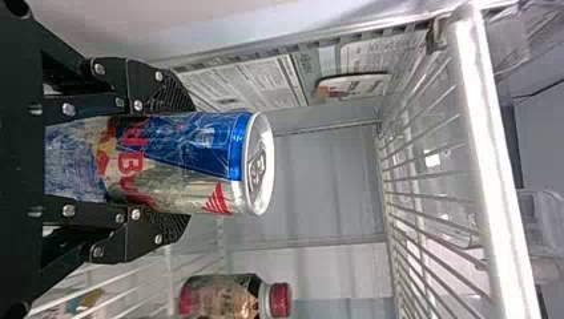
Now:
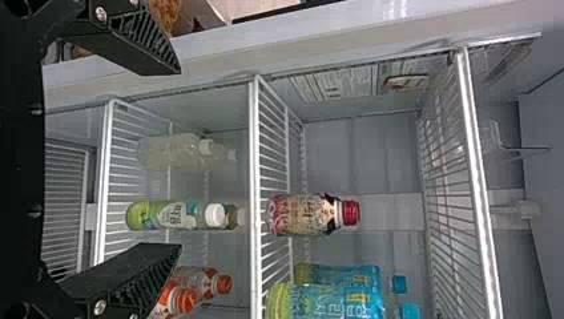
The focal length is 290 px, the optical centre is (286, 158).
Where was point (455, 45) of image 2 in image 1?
[443, 9]
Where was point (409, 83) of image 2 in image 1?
[356, 87]
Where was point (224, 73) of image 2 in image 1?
out of view
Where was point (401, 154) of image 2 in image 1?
[356, 186]
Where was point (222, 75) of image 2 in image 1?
out of view
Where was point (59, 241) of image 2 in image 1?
out of view
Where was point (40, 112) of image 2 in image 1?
on the gripper
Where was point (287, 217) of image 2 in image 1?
out of view
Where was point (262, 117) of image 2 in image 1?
hidden
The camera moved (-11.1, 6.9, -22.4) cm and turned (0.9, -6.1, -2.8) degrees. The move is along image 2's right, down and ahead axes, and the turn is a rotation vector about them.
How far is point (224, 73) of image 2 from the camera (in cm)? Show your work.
Match in image 1: out of view, so can't triangulate
Depth by eye ≈ 45.2 cm
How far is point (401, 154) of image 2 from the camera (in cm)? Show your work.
Match in image 1: (356, 186)
Lens distortion: small
Corrected for the turn = (356, 186) rotated by (-0.9, 6.1, 2.8) degrees = (388, 196)
Parallax in y = 196 − 154 = 42 px
Pixels from centre = 196 − 158 = 38 px
Depth = (focal length × move down − pixels from centre × move ahead) / parallax = (290 × 6.9 − 38 × (-22.4)) / 42 = (2001 − (-851.2)) / 42 = 2852.2 / 42 = 67.9 cm
